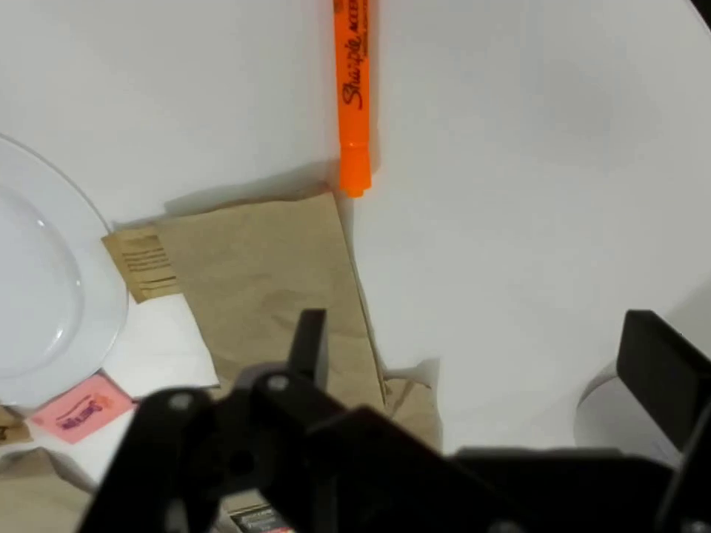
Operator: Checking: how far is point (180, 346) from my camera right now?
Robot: 34.9 centimeters
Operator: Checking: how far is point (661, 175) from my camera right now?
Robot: 31.6 centimeters
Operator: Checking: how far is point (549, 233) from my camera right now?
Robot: 32.8 centimeters
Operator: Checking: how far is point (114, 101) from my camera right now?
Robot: 28.4 centimeters
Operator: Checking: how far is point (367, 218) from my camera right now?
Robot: 31.7 centimeters
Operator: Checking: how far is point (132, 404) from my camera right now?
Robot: 36.6 centimeters
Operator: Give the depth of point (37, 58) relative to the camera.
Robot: 27.4 centimeters
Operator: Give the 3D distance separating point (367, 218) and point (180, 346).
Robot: 14.6 centimeters
